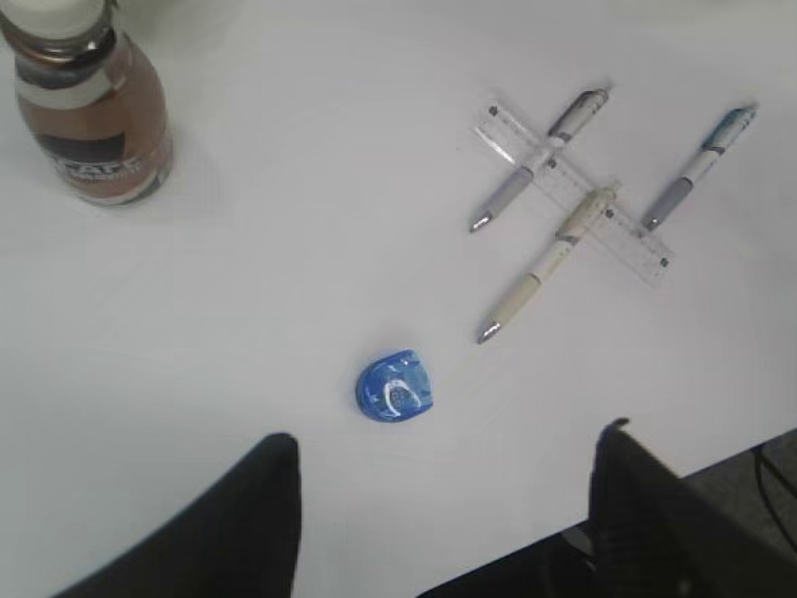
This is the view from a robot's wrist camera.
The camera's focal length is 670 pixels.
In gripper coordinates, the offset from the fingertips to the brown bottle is 13.3cm to the left, 5.3cm up and 16.3cm forward.
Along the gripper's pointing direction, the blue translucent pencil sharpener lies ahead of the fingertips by 22.1cm.
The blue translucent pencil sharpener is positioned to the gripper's left.
